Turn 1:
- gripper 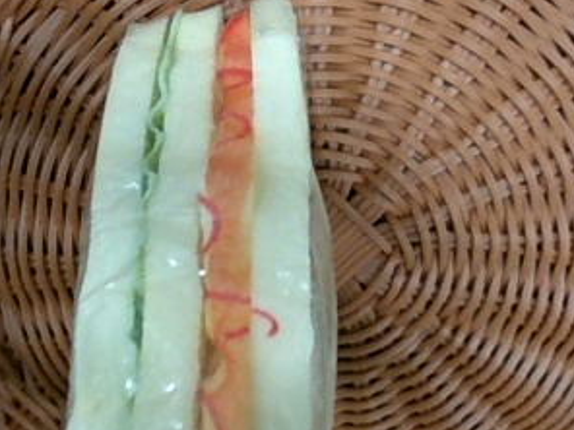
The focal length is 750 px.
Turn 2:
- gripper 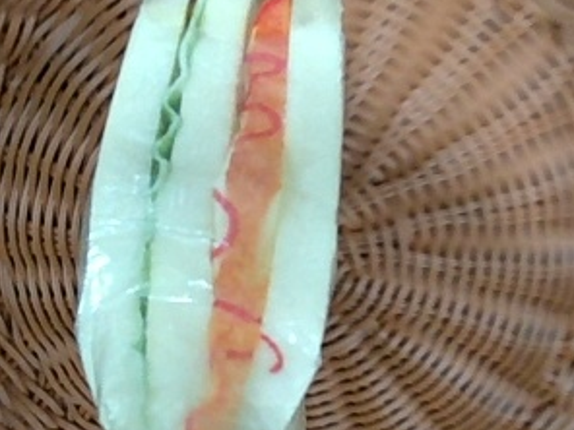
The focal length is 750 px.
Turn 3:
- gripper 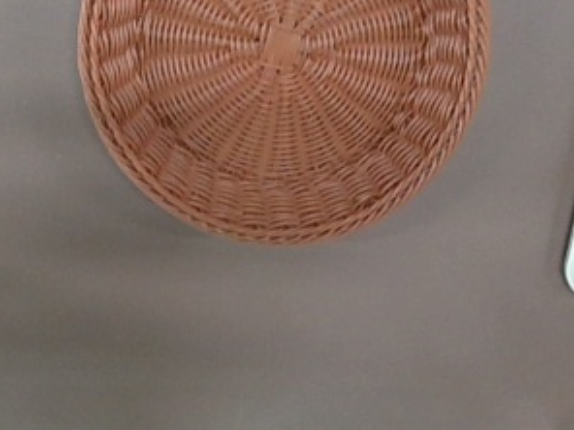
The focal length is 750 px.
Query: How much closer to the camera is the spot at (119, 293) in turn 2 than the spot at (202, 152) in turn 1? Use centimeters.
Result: 3.3
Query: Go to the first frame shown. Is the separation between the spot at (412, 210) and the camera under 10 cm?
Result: No
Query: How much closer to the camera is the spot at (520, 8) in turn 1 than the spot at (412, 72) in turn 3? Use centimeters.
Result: 38.0
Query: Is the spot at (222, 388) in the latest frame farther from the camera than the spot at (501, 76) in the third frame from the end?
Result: Yes
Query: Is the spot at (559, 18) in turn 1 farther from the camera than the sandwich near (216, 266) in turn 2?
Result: Yes
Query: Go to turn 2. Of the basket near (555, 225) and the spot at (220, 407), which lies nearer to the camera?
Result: spot at (220, 407)
